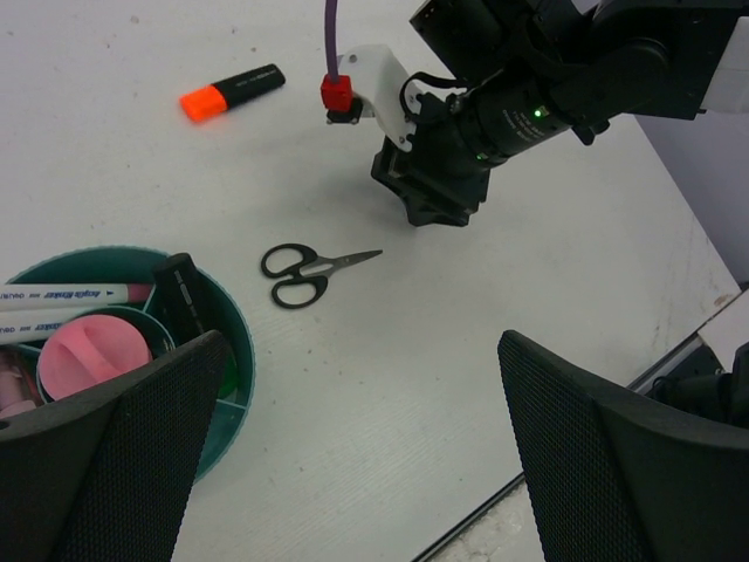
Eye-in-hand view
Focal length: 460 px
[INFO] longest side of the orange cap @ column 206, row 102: 3.5 cm
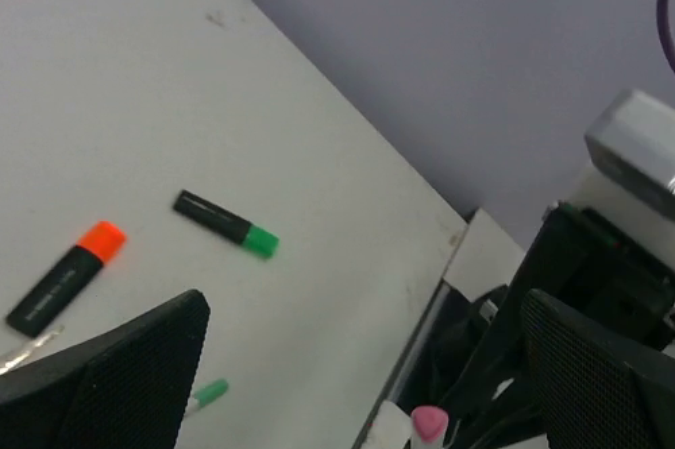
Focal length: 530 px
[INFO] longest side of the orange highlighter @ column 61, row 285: 10.4 cm
